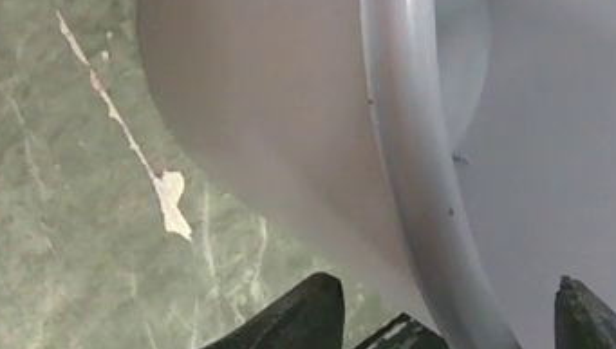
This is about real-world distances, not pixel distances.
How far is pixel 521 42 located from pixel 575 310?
0.767 feet

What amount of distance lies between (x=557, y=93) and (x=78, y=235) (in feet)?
0.719

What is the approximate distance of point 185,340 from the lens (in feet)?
1.301

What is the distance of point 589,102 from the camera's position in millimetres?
309

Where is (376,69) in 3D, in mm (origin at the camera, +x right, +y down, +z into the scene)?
(11, -16, 123)

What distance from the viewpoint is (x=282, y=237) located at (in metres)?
0.411

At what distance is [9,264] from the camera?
36.2 cm

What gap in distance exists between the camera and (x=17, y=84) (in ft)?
1.166

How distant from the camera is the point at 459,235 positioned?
0.129m

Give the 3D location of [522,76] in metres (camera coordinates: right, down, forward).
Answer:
(0.094, -0.043, 0.332)

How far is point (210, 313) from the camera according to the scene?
40.1 centimetres

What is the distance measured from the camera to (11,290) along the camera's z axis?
1.194 ft

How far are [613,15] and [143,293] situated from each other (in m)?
0.246

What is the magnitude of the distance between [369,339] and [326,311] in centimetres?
31.3

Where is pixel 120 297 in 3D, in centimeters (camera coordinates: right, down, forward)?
(-8.3, 5.7, 38.2)

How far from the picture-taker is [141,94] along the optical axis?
1.232ft
